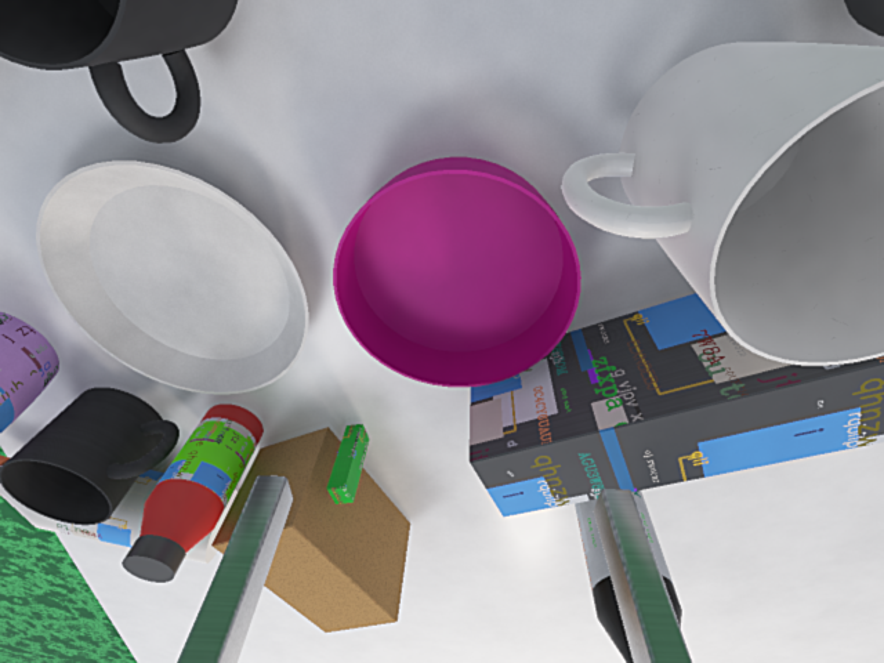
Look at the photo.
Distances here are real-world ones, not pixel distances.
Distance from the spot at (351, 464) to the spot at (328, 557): 2.4 in
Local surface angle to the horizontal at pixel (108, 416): 88 degrees
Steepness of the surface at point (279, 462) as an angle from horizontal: 90 degrees
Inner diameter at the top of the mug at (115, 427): 2.7 in
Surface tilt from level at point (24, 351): 83 degrees
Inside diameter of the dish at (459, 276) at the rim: 4.9 in
